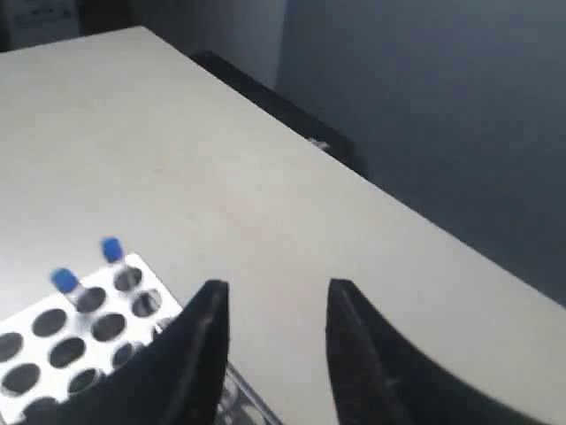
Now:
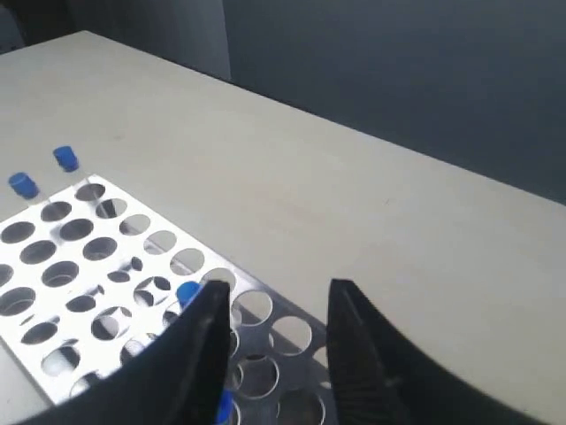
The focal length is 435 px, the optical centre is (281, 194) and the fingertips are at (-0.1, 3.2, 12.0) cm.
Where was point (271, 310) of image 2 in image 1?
out of view
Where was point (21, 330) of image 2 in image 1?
out of view
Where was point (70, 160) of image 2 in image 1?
[114, 253]
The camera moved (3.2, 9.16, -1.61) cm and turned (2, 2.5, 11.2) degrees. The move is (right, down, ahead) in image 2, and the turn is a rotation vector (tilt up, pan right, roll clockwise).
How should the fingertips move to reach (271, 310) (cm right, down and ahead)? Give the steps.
Same point in image 1: out of view, so can't triangulate
Depth: about 23.1 cm
Right of the camera = (x - centre x) * depth / focal length = (271 - 281) * 23.1 / 435 = -0.5 cm
Down from the camera = (y - centre y) * depth / focal length = (310 - 194) * 23.1 / 435 = 6.2 cm
Offset = (right, down, depth) - fingertips = (-0.5, 6.2, 23.1) - (-0.1, 3.2, 12.0) = (-0.4, 3.0, 11.1) cm
Between the fingers? no
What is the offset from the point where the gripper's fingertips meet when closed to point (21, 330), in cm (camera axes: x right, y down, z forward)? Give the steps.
Same point in image 1: out of view, so can't triangulate
Depth: about 22.7 cm
Right of the camera: about -13.4 cm
Down from the camera: about 7.0 cm
Offset = (right, down, depth) - fingertips = (-13.4, 7.0, 22.7) - (-0.1, 3.2, 12.0) = (-13.3, 3.8, 10.7) cm
Between the fingers? no
